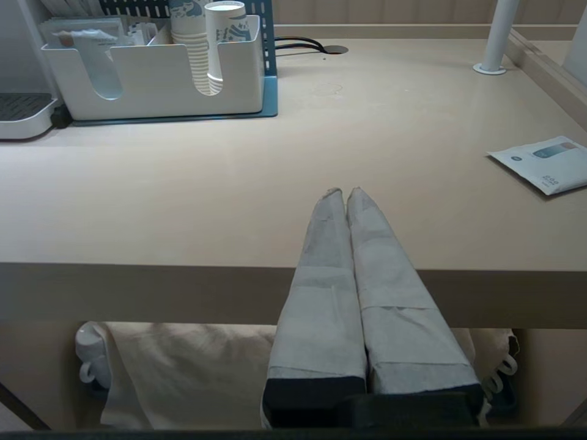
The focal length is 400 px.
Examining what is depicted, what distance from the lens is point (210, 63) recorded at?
0.546 m

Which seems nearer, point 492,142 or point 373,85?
point 492,142

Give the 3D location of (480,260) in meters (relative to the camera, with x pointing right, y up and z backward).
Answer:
(0.168, -0.037, -0.349)

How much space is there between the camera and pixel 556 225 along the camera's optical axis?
14.98 inches

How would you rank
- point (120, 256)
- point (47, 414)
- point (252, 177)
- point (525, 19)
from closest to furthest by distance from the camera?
point (120, 256) → point (252, 177) → point (47, 414) → point (525, 19)

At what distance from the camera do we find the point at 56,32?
1.730 feet

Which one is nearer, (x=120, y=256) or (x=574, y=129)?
(x=120, y=256)

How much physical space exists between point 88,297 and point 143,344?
0.315 m

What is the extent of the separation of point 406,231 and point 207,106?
0.345 metres

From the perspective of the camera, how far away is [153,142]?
538mm

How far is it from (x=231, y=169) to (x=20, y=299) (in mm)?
256

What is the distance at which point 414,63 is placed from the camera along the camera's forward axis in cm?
73.8

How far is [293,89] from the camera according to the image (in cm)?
65.9

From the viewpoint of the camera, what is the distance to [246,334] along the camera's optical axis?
2.204 feet

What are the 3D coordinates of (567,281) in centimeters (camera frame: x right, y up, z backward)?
(24.5, -5.5, -34.4)

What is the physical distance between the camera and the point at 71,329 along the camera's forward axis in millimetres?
700

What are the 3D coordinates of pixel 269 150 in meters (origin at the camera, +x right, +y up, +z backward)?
(-0.030, 0.088, -0.511)

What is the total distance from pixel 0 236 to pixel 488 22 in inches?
37.04

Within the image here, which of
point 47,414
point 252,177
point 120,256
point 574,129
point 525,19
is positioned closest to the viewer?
point 120,256

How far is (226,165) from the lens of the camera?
486 millimetres

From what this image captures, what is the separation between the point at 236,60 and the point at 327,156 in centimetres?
18.1

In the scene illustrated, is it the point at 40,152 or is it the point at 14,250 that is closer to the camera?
the point at 14,250

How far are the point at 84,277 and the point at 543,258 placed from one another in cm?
42.3
